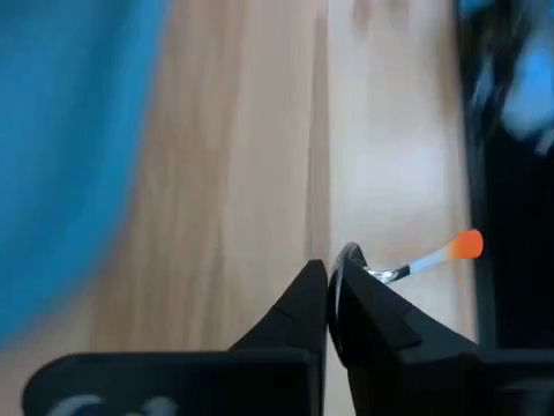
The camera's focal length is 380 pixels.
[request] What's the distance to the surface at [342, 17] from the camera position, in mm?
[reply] 233 millimetres
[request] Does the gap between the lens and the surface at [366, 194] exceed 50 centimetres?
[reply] no
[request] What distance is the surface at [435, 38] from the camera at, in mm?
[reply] 287 millimetres
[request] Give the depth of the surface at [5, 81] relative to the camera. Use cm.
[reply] 12.9 centimetres
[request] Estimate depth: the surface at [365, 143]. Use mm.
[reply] 221 millimetres
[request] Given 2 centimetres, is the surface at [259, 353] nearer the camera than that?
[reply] no
